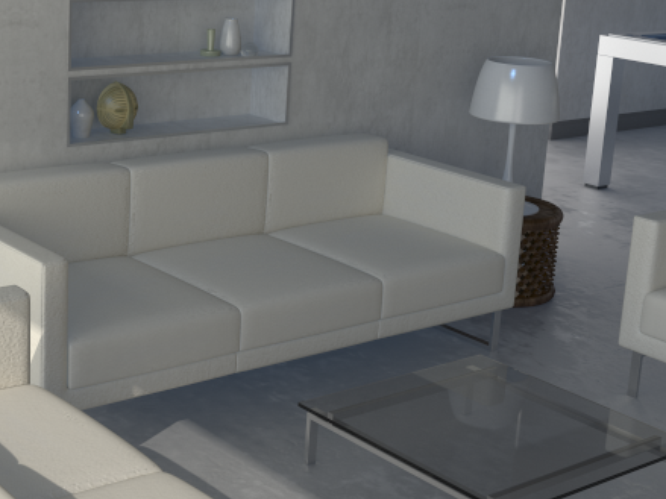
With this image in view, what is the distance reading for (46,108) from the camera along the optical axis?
14.0ft

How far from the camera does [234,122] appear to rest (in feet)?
16.2

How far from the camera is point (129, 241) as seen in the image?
4.35 meters

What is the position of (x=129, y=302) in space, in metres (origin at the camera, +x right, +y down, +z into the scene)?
(-0.58, 0.15, 3.84)

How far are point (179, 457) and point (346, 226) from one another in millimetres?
1315

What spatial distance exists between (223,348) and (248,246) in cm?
65

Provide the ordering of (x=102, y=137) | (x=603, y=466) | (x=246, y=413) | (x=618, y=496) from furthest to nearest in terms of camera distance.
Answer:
1. (x=102, y=137)
2. (x=246, y=413)
3. (x=618, y=496)
4. (x=603, y=466)

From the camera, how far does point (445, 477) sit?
10.9ft

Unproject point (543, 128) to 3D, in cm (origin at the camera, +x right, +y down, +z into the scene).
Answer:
(92, -53, 594)

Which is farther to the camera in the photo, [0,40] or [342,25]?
[342,25]

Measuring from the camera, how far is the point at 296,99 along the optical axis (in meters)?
4.96

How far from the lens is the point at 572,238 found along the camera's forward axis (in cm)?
631

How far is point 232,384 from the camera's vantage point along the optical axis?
14.1 feet

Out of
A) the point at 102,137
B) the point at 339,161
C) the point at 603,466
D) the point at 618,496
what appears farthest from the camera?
the point at 339,161

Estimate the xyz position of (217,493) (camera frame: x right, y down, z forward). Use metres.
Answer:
(-0.31, 0.65, 3.57)

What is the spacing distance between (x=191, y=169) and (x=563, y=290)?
183cm

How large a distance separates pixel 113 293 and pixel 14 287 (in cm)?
67

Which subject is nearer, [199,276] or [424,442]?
[424,442]

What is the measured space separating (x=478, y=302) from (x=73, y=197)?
1434mm

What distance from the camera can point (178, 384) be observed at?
3.85 metres

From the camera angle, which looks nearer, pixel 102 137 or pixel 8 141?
pixel 8 141

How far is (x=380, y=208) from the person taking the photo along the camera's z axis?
5.06 m

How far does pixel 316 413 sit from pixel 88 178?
1.10 meters
